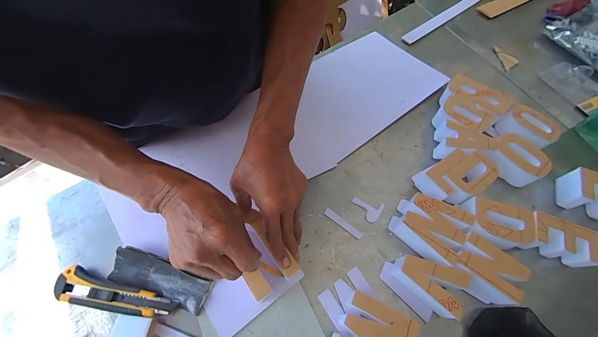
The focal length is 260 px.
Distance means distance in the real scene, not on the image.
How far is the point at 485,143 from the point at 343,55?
1.189 ft

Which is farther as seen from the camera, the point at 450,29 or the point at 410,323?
the point at 450,29

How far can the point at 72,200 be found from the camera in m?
0.414

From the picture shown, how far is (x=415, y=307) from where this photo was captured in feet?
1.182

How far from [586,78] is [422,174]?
46.6 centimetres

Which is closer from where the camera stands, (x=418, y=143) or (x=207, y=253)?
(x=207, y=253)

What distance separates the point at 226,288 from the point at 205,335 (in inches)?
2.28

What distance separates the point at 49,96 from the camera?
23.9cm

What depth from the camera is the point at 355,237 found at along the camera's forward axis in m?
0.399

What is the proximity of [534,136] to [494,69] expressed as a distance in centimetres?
21.7

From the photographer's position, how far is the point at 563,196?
430 millimetres

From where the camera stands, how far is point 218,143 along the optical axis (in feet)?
1.596

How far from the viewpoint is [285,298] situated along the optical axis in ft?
1.166

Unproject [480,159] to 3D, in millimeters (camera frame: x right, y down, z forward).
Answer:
(291, -15, 420)

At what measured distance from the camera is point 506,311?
0.356 meters

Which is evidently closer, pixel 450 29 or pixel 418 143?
pixel 418 143

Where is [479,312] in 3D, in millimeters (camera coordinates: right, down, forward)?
(251, 200, 363)

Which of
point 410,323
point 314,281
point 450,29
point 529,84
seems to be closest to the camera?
point 410,323

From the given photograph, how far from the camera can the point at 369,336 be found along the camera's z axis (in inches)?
11.99

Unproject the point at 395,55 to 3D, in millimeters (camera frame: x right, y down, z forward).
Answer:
(213, -249, 576)

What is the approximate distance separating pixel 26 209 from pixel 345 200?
1.131 meters

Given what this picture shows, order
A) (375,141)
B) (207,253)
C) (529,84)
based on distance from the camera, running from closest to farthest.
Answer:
(207,253) → (375,141) → (529,84)

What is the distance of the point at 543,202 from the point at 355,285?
1.185 feet
